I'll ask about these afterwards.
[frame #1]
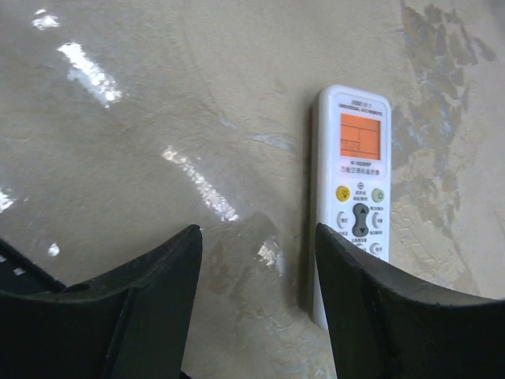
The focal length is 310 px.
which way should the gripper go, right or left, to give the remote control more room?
left

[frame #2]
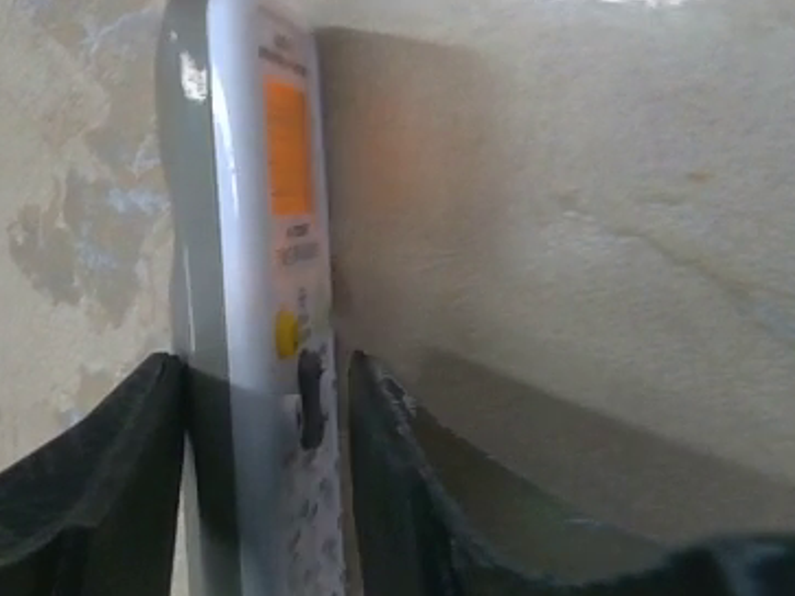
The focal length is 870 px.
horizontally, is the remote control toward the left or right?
left

